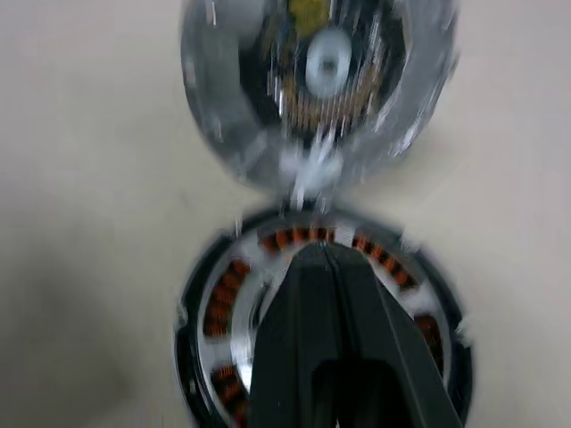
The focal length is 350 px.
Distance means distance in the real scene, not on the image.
Straight-line distance, point (243, 312) to point (449, 314)? Roughly is fine. Don't use digits.
six centimetres
Estimate how far from the lens point (452, 341) is. Roughly is fine. Don't use digits.
ten centimetres
what is distance of point (261, 303) to the camera
Roughly is fine. Don't use digits.
twelve centimetres
I need the actual distance from point (261, 303) to point (415, 308), not the on-screen one. Roughly is fine. Don't use digits.
five centimetres
